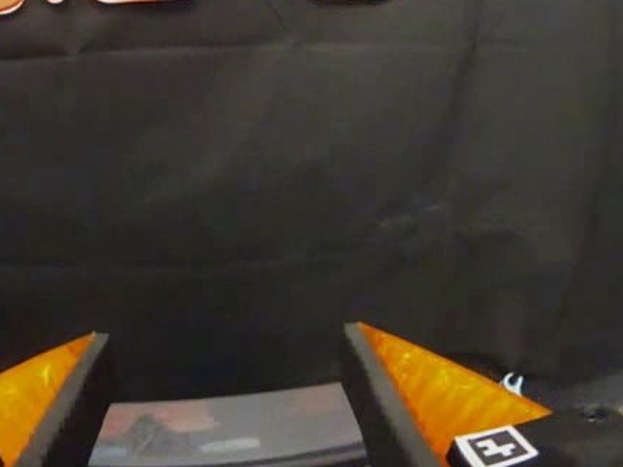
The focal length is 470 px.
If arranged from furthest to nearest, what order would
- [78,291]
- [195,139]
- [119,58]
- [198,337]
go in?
1. [198,337]
2. [78,291]
3. [195,139]
4. [119,58]

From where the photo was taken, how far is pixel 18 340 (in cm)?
80.7

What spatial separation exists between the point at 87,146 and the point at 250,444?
0.568 metres

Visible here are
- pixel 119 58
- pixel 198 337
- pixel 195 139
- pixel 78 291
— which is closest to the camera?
pixel 119 58

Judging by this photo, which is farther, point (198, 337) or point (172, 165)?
point (198, 337)

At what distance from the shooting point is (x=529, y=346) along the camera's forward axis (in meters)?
1.093

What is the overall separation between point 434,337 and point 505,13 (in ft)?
2.576

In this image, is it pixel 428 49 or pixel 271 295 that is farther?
pixel 271 295

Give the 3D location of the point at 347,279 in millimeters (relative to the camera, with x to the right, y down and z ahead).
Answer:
(70, 101, 889)

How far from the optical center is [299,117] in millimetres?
722

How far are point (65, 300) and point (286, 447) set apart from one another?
2.074 ft

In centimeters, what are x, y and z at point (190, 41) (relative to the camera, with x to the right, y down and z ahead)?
(-17.4, -32.3, 62.5)

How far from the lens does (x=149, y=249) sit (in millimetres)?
767

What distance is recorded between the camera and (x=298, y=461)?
0.309 m

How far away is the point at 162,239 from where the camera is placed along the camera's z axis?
2.503 ft

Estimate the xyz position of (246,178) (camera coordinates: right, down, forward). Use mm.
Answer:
(-103, -100, 747)

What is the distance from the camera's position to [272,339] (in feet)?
3.001

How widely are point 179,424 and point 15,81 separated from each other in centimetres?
61.1

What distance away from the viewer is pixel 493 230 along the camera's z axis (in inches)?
36.40

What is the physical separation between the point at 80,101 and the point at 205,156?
221 mm

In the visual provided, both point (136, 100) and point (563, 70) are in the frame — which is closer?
point (136, 100)

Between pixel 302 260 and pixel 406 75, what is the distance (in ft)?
1.332

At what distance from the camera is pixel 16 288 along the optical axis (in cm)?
75.1
